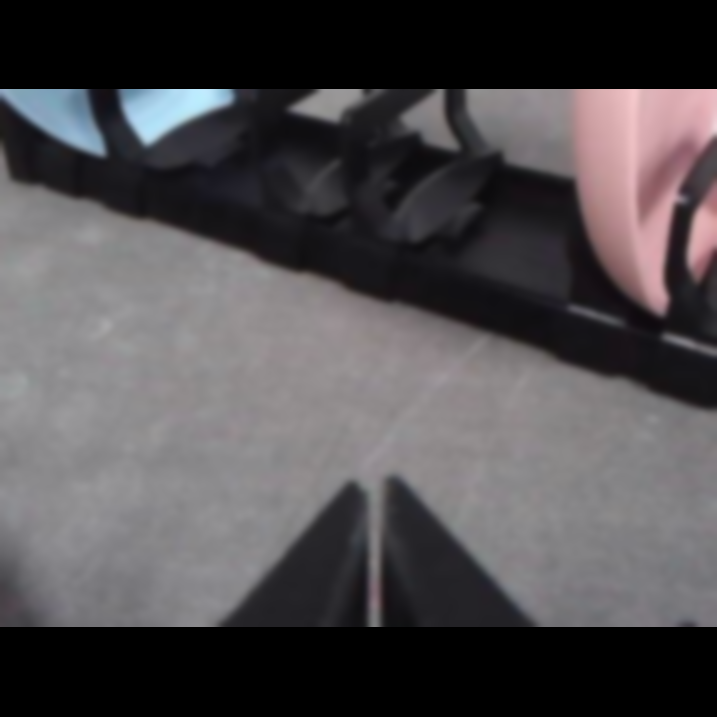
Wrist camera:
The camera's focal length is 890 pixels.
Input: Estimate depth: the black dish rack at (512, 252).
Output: 402 mm
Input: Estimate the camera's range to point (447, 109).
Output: 427 mm
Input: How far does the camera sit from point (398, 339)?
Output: 359 mm
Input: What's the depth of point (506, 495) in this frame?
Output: 290 mm
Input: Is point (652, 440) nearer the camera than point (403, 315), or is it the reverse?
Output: point (652, 440)
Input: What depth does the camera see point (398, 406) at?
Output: 326 mm
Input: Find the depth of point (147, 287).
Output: 390 mm
